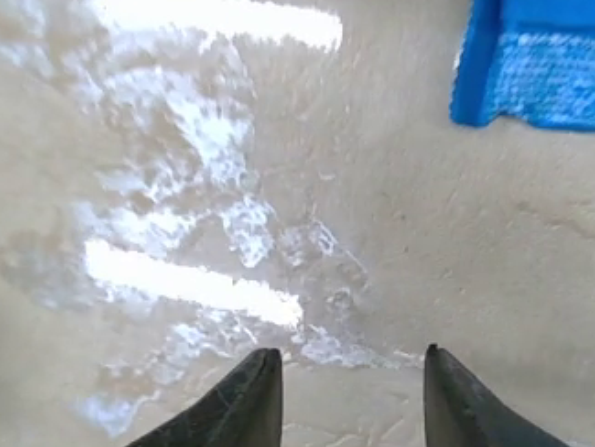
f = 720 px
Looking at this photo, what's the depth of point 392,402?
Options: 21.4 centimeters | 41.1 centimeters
21.4 centimeters
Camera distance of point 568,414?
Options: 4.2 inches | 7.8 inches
7.8 inches
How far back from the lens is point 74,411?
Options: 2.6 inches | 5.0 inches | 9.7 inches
9.7 inches
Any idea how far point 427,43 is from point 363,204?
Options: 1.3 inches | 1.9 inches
1.9 inches
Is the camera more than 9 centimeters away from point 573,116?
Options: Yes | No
Yes
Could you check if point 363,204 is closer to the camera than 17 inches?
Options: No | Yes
Yes
